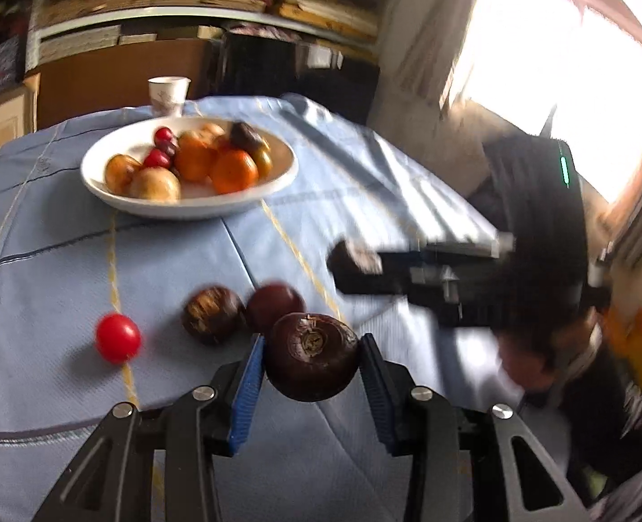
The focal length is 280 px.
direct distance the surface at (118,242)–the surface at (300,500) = 0.23 m
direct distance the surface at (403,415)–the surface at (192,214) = 0.21 m
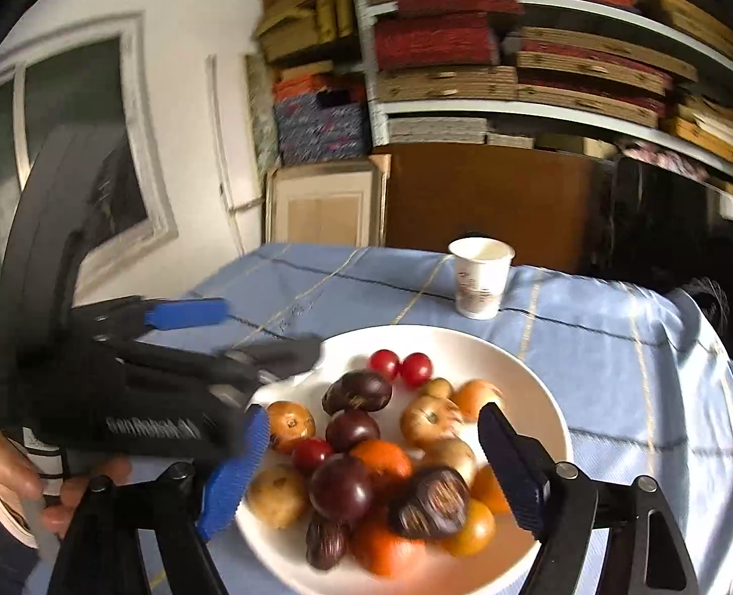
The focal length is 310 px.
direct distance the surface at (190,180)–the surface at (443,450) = 1.45 m
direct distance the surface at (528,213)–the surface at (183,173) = 1.41 m
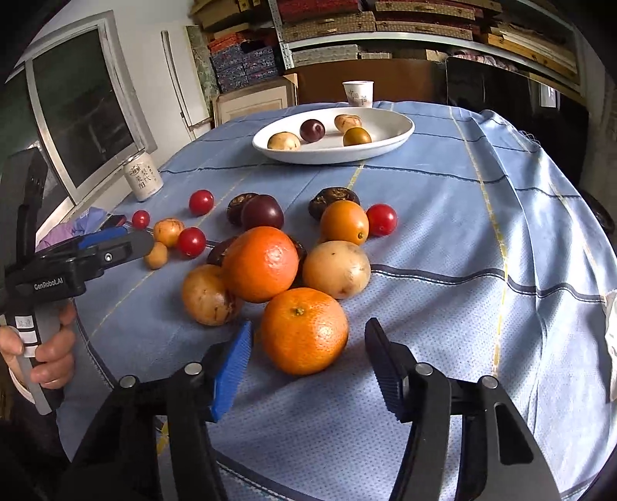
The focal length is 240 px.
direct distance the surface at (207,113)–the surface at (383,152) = 1.68 m
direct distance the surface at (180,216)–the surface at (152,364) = 0.22 m
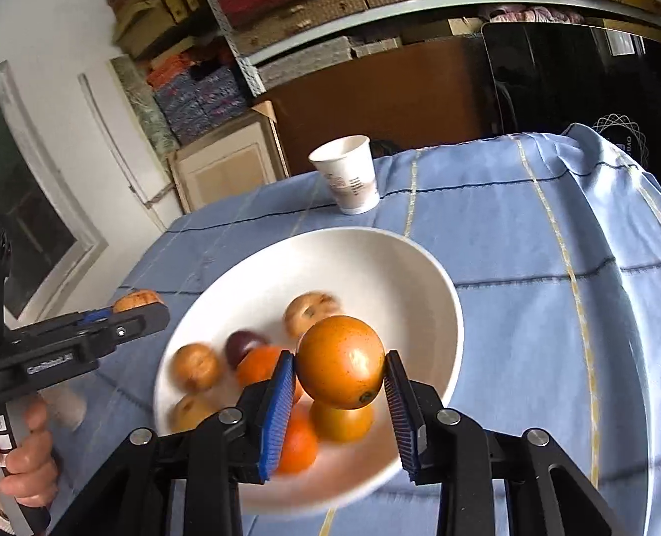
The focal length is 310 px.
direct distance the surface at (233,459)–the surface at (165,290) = 0.43 m
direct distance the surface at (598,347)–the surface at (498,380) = 0.08 m
